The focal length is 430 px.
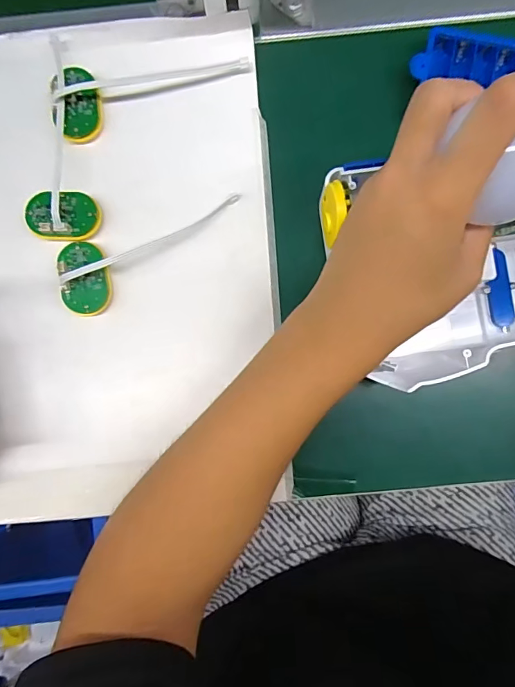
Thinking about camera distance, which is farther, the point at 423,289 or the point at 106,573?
the point at 106,573

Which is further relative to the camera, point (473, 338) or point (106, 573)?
point (473, 338)

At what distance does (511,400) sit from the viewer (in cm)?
32.6

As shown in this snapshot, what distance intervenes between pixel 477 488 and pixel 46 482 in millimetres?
438

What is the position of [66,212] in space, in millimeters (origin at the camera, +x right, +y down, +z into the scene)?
(-142, -97, 320)

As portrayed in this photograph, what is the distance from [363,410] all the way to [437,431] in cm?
5.6

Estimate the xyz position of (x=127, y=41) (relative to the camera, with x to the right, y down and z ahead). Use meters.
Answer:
(-0.098, -0.227, 0.324)

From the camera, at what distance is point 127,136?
1.094 feet

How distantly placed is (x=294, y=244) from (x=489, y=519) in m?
0.375

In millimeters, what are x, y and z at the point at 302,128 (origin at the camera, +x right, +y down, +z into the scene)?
(35, -165, 331)

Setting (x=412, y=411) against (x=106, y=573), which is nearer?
(x=106, y=573)

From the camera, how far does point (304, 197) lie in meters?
0.329

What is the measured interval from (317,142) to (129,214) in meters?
0.154

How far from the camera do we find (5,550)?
0.688 meters

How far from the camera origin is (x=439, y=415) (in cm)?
32.2

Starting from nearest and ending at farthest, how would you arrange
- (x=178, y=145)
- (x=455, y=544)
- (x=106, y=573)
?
(x=106, y=573)
(x=178, y=145)
(x=455, y=544)

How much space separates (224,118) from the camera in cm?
33.4

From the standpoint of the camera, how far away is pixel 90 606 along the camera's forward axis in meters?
0.263

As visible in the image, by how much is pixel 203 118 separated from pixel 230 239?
0.324ft

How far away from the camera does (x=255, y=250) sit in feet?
1.074

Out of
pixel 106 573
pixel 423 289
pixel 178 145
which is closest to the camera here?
pixel 423 289

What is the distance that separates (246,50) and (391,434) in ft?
1.012

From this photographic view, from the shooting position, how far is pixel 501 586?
440 mm
